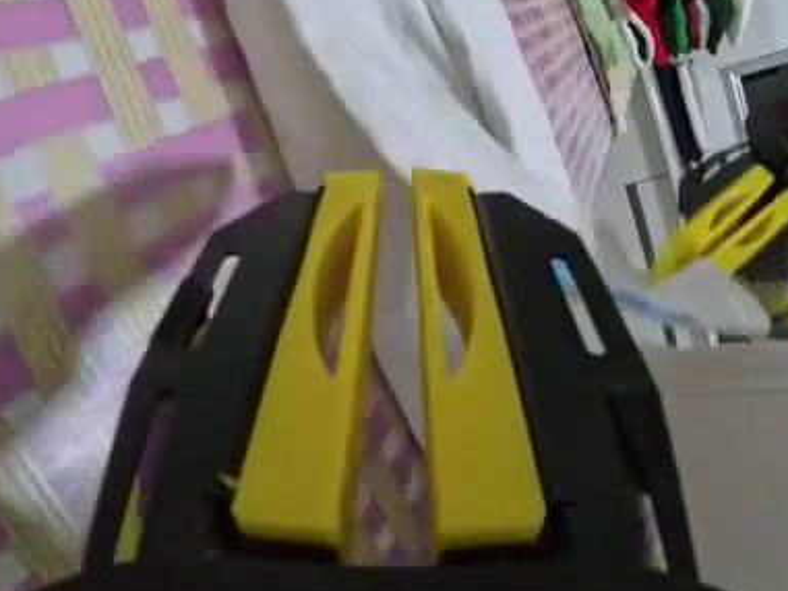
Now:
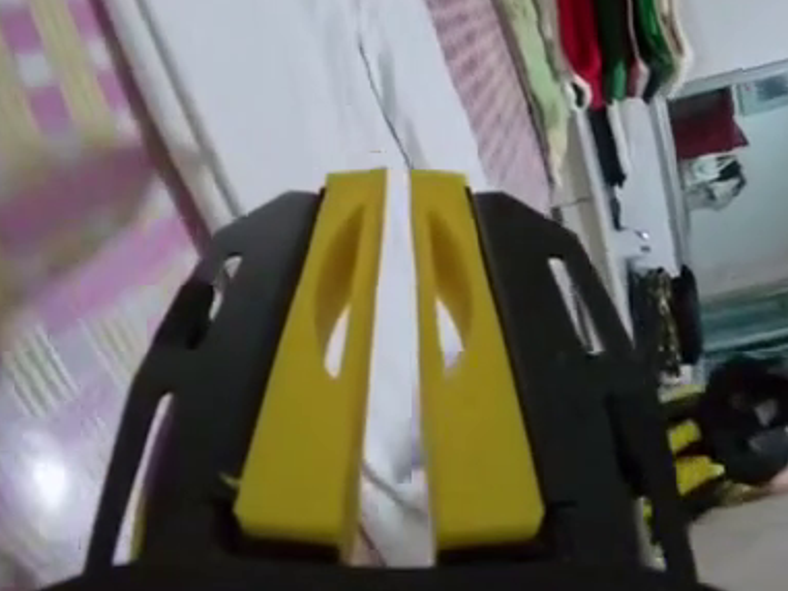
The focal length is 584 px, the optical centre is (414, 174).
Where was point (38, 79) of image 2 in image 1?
out of view
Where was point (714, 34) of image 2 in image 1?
[784, 1]
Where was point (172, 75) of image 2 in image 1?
out of view
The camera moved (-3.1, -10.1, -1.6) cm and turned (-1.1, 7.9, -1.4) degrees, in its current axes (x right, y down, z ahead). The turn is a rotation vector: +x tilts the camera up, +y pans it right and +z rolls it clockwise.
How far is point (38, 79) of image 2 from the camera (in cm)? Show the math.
In image 1: out of view, so can't triangulate
Depth by eye ≈ 13.9 cm
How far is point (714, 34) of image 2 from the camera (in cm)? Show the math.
In image 1: (784, 1)
Lens distortion: too large to triangulate
Depth by eye ≈ 186.6 cm
